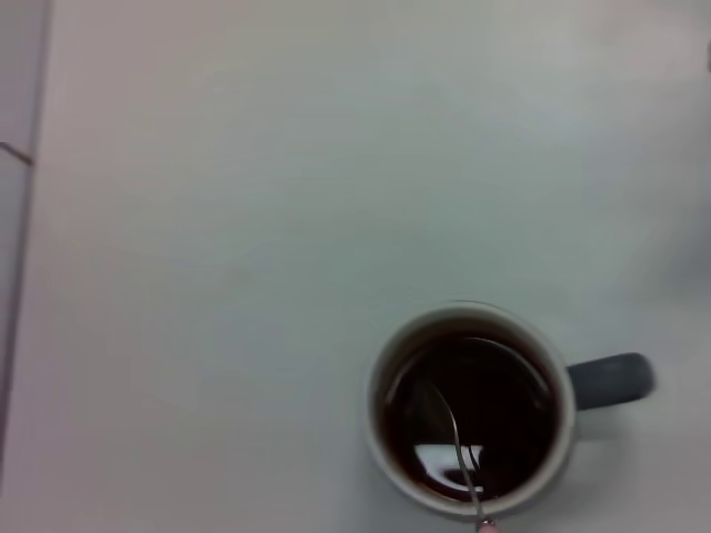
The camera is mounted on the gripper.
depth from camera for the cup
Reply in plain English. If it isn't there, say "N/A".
About 31.4cm from the camera.
